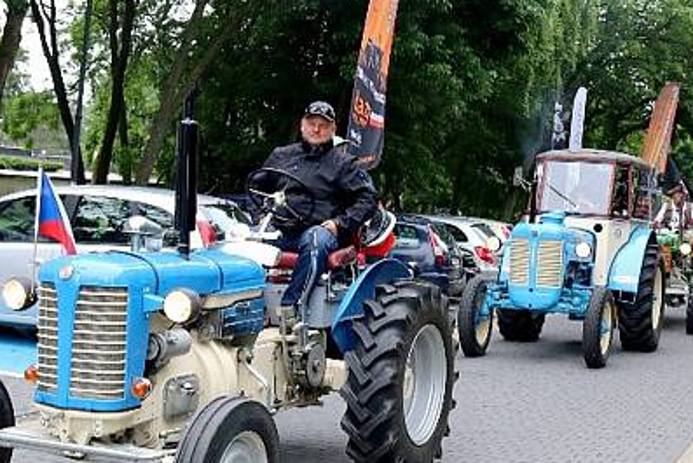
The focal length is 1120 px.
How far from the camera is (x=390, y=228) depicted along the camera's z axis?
295 inches

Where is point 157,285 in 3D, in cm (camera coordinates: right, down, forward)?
(-91, 26, 551)

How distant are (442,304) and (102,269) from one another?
275 cm

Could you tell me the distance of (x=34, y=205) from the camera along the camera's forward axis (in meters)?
12.3

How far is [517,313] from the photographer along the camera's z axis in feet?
50.1

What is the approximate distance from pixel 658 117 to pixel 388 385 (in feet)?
66.4

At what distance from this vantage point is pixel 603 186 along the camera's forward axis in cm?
1499

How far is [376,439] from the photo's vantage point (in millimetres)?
6660

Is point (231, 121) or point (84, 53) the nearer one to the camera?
point (84, 53)

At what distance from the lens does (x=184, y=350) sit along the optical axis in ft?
18.4

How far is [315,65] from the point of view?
24.4 metres

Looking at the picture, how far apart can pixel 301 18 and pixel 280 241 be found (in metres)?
16.8

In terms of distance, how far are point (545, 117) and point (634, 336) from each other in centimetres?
1881

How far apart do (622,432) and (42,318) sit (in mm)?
5366

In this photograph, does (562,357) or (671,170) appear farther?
(671,170)

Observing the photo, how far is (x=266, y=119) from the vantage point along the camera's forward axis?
2467 centimetres

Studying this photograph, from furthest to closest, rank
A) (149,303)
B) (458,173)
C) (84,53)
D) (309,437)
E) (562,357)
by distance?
(458,173), (84,53), (562,357), (309,437), (149,303)

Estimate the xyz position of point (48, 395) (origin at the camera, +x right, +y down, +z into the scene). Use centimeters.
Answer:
(-143, 79, 549)

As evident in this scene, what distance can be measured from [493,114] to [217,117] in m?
9.43

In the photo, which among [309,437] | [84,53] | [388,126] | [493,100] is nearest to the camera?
[309,437]

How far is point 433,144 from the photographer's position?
2574 cm

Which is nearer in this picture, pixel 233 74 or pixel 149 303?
pixel 149 303

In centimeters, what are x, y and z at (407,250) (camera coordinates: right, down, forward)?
(90, 28, 1640)
